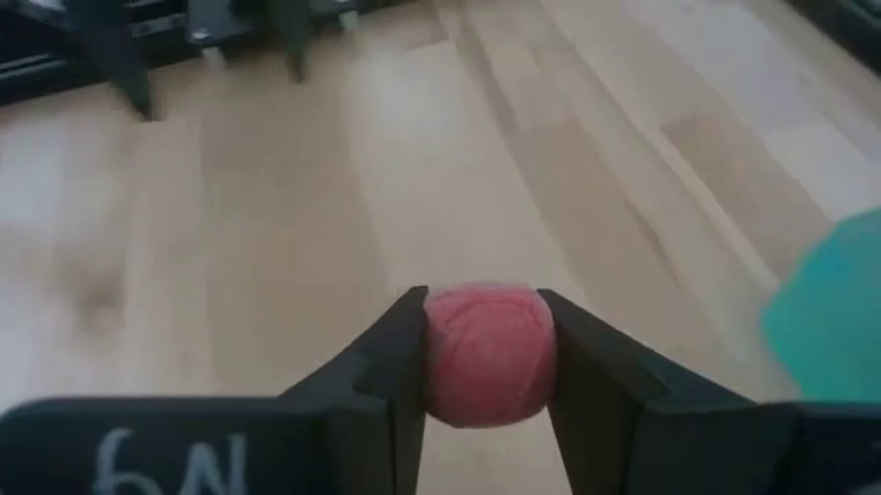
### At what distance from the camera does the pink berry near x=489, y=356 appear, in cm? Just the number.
8.2

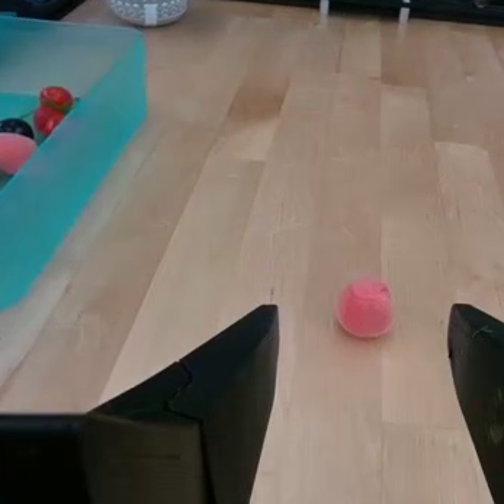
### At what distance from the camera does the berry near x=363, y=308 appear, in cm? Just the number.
25.7

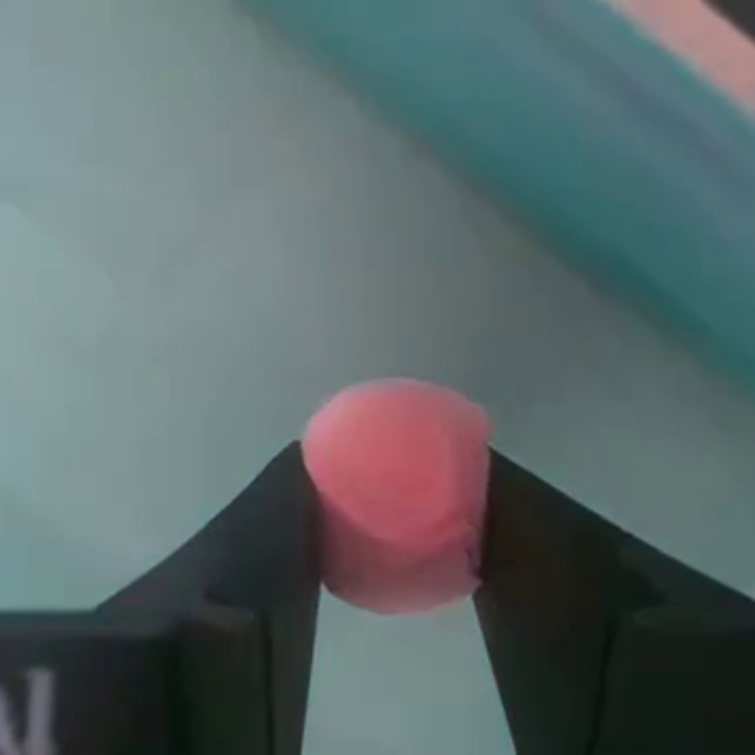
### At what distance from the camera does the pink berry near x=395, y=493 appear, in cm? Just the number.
8.9

